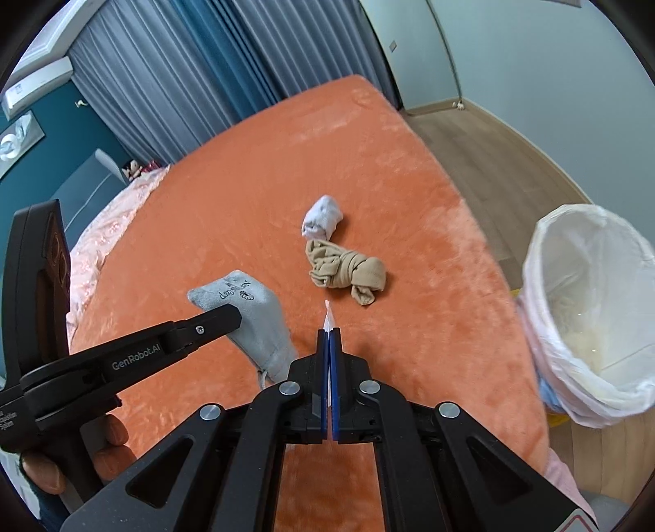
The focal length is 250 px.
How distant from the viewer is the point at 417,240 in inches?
11.21

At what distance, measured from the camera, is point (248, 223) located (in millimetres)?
460

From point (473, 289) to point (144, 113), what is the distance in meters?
2.463

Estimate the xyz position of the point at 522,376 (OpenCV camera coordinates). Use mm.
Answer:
(166, 87, 159)

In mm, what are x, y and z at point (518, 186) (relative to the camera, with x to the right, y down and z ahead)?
(829, -386, 833)

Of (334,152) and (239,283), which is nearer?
(239,283)

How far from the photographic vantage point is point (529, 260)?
0.601 ft

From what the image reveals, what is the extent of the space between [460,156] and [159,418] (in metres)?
1.482

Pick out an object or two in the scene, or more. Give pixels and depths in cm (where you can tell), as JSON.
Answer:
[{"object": "grey sock", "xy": [250, 315], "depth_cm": 18.5}, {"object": "lined bin", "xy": [589, 311]}]

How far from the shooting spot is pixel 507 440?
132 millimetres

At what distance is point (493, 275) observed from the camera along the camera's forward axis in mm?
228

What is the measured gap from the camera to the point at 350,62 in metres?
1.301

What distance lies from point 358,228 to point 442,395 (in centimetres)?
23.1

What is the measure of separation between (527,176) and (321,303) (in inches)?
46.41

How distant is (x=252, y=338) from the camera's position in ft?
0.599

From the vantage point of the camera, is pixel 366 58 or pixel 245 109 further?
pixel 245 109

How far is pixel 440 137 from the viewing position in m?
1.236

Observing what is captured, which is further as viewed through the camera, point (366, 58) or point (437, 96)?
point (437, 96)
